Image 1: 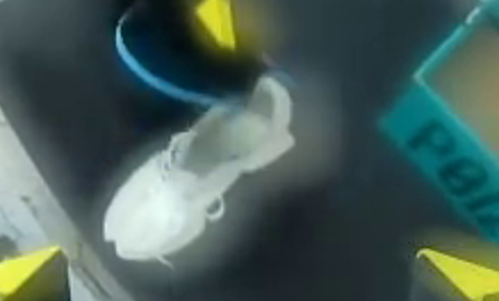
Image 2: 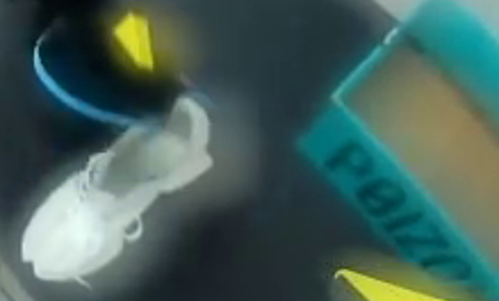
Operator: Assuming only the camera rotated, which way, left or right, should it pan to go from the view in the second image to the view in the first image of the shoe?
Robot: Left.
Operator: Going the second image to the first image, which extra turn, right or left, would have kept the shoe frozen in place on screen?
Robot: Right.
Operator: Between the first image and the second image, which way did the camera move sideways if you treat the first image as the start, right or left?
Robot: Right.
